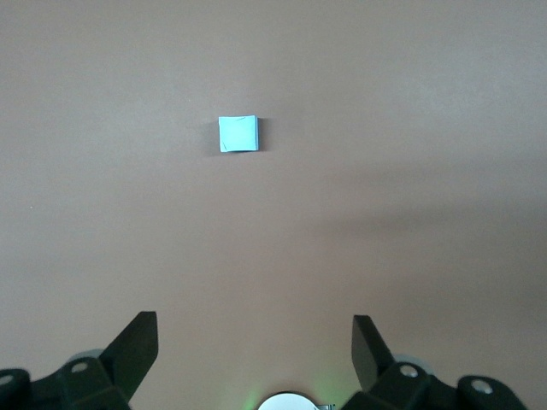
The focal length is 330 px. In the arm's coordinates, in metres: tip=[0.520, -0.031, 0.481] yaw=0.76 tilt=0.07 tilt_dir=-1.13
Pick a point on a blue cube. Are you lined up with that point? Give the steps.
Blue cube: at (237, 133)
Spot straight below the gripper: (276, 201)
Offset right in the image ≈ -0.063 m
Offset up in the image ≈ 0.126 m
Image right, in the arm's axes = (cos(yaw), sin(yaw)) = (cos(0.76), sin(0.76)) = (0.725, 0.689)
Image up, in the arm's axes = (-sin(yaw), cos(yaw)) = (-0.689, 0.725)
Move = offset right · image right + offset up · image up = -0.063 · (0.725, 0.689) + 0.126 · (-0.689, 0.725) = (-0.132, 0.048) m
Target = tip + move = (0.520, -0.031) + (-0.132, 0.048) = (0.388, 0.017) m
Distance to move = √((-0.132)² + 0.048²) = 0.140 m
Lined up (within 0.02 m)? 0.140 ≥ 0.02, so no
